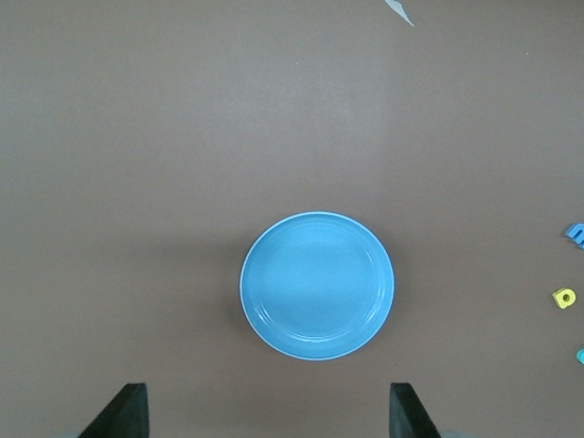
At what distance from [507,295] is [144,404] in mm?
532

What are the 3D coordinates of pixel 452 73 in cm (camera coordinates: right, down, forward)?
(19.9, -18.0, 51.4)

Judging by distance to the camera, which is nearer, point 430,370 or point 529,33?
point 529,33

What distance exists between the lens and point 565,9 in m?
0.508

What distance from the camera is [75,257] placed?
0.532 m

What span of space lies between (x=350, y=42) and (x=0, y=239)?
0.507m

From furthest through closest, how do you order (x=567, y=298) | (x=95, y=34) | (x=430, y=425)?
1. (x=567, y=298)
2. (x=95, y=34)
3. (x=430, y=425)

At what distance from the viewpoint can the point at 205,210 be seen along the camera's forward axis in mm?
528

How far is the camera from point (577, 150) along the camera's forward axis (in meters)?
0.529

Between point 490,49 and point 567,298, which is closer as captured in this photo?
point 490,49

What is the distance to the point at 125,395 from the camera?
0.451ft

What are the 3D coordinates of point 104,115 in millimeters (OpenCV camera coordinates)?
(-231, -128, 511)

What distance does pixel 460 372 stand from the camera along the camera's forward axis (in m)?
0.564

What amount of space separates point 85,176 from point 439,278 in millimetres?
478

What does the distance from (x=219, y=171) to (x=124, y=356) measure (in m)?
0.283

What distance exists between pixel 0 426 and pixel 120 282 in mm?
271

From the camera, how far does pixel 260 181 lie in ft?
1.724

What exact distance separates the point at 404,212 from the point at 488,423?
1.101 ft

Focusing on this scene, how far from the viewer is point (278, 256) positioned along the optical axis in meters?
0.529

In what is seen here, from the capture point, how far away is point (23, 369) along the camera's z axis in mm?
548

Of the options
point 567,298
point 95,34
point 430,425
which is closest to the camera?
point 430,425

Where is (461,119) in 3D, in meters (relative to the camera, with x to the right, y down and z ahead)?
(0.215, -0.126, 0.521)

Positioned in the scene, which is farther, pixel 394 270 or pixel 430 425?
pixel 394 270
